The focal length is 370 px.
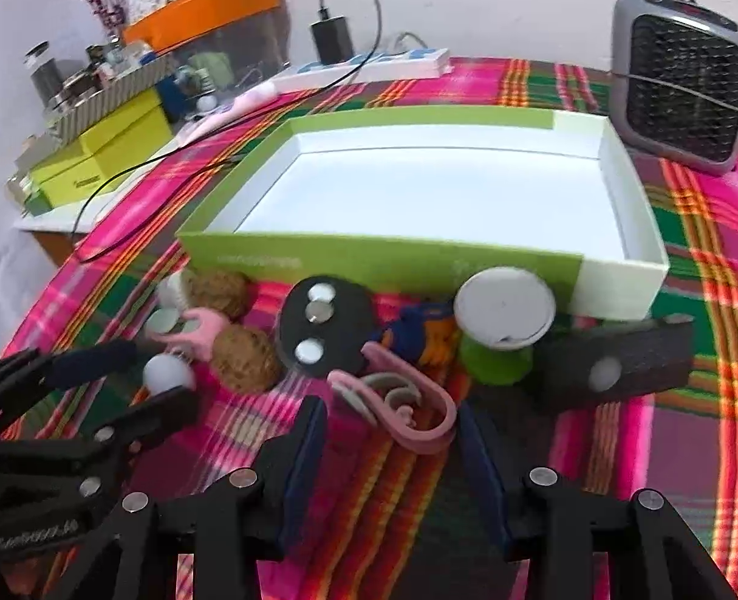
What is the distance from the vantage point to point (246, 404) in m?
0.15

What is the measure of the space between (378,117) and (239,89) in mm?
431

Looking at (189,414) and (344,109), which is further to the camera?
(344,109)

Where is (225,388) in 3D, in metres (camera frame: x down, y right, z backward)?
(0.040, -0.066, -0.159)

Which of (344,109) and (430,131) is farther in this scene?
(344,109)

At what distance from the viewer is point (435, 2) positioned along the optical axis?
45.0 centimetres

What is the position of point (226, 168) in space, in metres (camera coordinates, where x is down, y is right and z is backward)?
(-0.125, -0.137, -0.324)

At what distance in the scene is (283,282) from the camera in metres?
0.19

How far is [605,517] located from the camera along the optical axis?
5.9 centimetres

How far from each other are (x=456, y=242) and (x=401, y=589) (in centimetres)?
12.3

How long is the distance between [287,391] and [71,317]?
230mm

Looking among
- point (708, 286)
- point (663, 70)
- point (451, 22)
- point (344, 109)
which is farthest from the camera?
point (451, 22)

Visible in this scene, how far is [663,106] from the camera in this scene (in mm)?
174

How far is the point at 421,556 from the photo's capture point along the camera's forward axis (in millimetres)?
98

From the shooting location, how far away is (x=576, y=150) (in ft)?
0.70

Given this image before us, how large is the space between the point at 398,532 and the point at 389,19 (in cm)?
67.6

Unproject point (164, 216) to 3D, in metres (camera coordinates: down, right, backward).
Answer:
(-0.075, -0.183, -0.293)

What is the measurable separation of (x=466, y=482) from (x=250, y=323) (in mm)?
125

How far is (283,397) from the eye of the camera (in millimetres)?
150

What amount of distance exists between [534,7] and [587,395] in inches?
22.78

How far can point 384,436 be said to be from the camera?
13.0 cm

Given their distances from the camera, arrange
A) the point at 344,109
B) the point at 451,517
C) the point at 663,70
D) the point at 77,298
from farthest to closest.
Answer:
the point at 344,109 > the point at 77,298 > the point at 663,70 > the point at 451,517

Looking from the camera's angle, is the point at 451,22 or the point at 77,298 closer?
the point at 77,298
